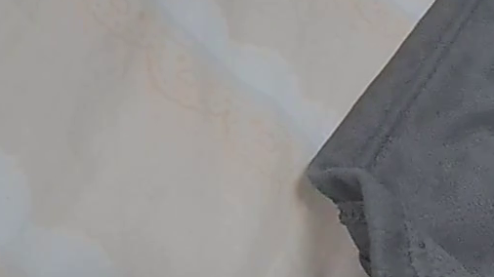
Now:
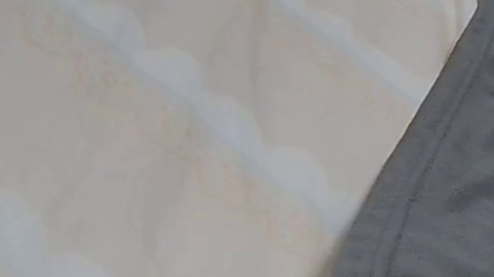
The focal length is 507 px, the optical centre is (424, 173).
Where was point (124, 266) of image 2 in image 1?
[44, 163]
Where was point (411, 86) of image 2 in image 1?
[409, 0]
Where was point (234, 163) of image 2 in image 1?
[193, 56]
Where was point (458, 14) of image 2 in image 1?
out of view
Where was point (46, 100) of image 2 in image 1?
out of view
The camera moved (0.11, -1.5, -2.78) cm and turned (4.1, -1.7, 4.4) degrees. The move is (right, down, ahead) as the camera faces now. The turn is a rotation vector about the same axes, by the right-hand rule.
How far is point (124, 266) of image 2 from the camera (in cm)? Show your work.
Match in image 1: (44, 163)
Lens distortion: too large to triangulate
Depth ≈ 13.2 cm
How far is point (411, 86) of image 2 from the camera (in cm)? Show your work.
Match in image 1: (409, 0)
Lens distortion: too large to triangulate
Depth ≈ 23.1 cm
